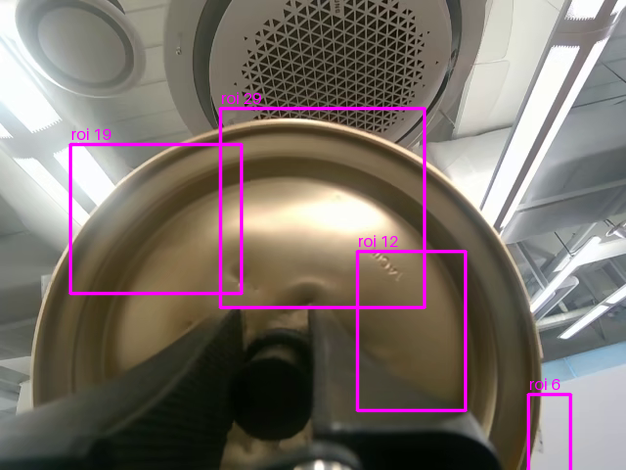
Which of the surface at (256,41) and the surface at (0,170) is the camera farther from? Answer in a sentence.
It's the surface at (0,170).

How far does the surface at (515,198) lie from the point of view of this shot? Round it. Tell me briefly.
Roughly 1.6m.

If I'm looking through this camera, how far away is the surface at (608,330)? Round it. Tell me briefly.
Maybe 3.5m.

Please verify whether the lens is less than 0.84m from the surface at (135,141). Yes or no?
No.

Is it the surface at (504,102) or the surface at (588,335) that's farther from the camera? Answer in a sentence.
The surface at (588,335) sits farther back.

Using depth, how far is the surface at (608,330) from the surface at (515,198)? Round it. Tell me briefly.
Just about 2.9m.

